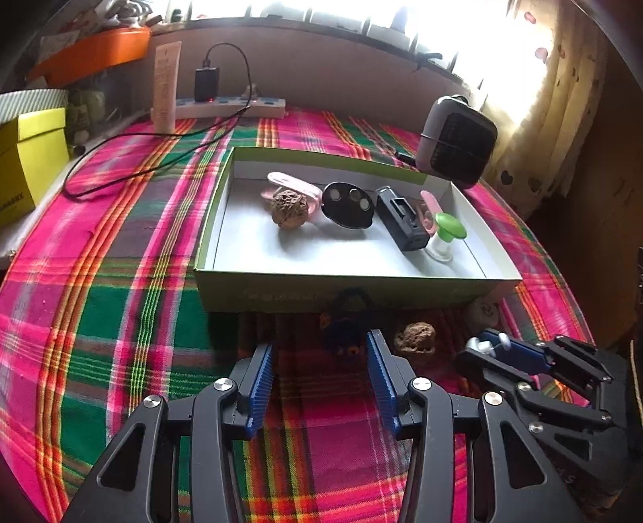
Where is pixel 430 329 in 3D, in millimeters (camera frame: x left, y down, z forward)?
(-58, 30, 121)

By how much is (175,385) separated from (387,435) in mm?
111

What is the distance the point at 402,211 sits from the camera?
0.201m

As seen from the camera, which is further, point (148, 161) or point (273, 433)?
point (148, 161)

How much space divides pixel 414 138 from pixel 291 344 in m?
0.574

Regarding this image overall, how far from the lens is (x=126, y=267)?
0.132 m

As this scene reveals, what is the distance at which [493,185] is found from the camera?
646mm

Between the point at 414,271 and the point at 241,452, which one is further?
the point at 414,271

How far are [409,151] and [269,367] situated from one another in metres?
0.456

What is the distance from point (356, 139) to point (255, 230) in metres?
0.296

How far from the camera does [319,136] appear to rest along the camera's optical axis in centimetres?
33.7

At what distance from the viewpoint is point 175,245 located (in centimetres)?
15.3

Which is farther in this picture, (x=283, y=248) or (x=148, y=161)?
(x=148, y=161)

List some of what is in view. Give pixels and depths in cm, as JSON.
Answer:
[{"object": "black disc", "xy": [349, 205], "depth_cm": 19.4}, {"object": "walnut", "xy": [289, 209], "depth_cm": 16.7}, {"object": "shallow white box", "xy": [353, 277], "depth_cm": 12.0}, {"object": "dark fuzzy toy", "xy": [345, 322], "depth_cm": 12.9}]

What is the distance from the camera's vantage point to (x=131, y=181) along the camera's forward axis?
0.619 feet

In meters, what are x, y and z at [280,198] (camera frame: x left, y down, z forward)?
(0.029, -0.053, 0.168)

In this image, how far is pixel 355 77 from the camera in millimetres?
456

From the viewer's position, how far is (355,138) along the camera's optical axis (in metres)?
0.375
